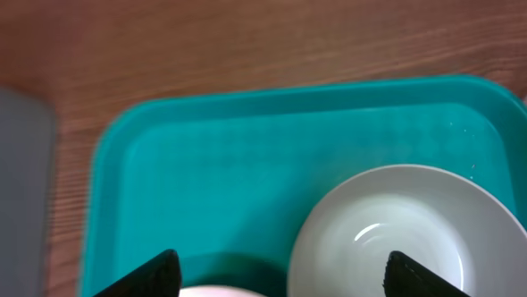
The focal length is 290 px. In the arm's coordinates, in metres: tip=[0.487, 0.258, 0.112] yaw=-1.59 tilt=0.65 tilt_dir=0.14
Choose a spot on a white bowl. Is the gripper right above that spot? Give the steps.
White bowl: at (418, 241)
Where the gripper would land: (296, 248)
Gap right in the image ≈ 0.076 m
Gap up in the image ≈ 0.002 m
Image right, in the arm's axes = (cos(yaw), sin(yaw)) = (cos(-1.59), sin(-1.59)) = (-0.019, -1.000)
Image up, in the arm's axes = (-sin(yaw), cos(yaw)) = (1.000, -0.019)
Move = gap right × image right + gap up × image up = 0.076 × (-0.019, -1.000) + 0.002 × (1.000, -0.019) = (0.001, -0.076) m
New position = tip + move = (0.487, 0.258) + (0.001, -0.076) = (0.488, 0.182) m
Length of the move = √(0.001² + (-0.076)²) = 0.076 m
Lined up (within 0.02 m)? 0.076 ≥ 0.02, so no
